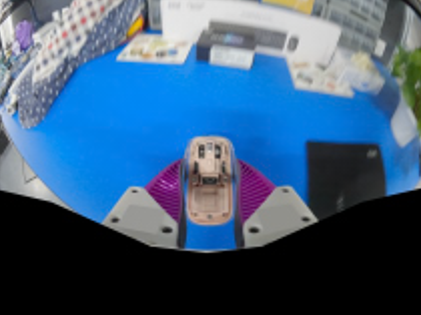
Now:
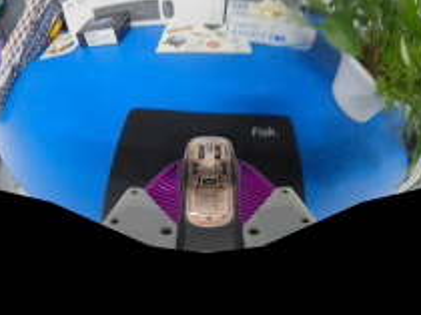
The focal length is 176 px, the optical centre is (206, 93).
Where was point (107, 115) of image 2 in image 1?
[285, 147]
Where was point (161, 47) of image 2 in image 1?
[296, 81]
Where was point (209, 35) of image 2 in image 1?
[324, 75]
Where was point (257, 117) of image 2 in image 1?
[368, 145]
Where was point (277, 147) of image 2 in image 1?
[377, 162]
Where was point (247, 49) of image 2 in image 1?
[350, 92]
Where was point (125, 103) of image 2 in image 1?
[297, 135]
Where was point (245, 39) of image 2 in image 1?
[347, 83]
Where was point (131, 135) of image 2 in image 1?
[315, 163]
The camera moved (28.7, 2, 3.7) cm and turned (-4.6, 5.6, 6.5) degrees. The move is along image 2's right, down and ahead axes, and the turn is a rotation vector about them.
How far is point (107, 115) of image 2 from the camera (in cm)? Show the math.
In image 1: (285, 147)
Lens distortion: too large to triangulate
Depth ≈ 26.0 cm
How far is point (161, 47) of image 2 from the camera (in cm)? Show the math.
In image 1: (296, 81)
Lens distortion: too large to triangulate
Depth ≈ 38.4 cm
